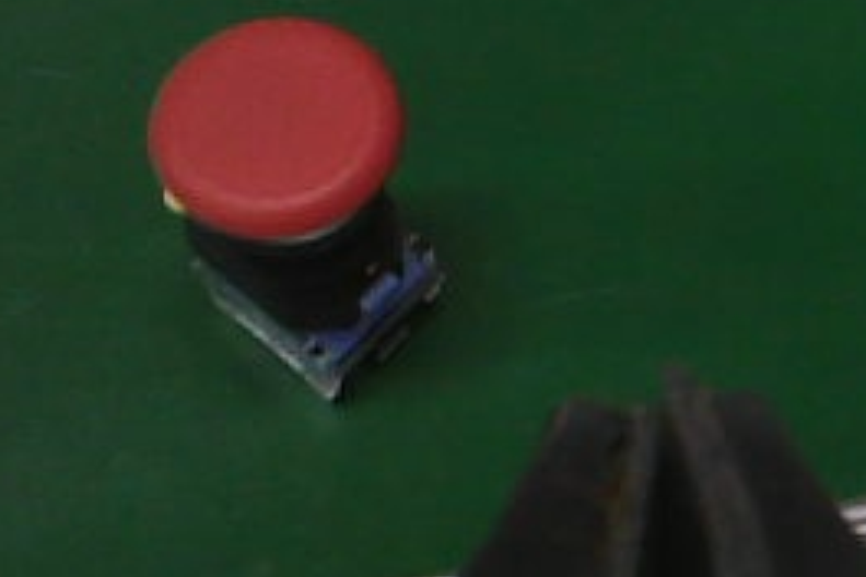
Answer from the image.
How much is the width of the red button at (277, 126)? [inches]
About 1.5 inches.
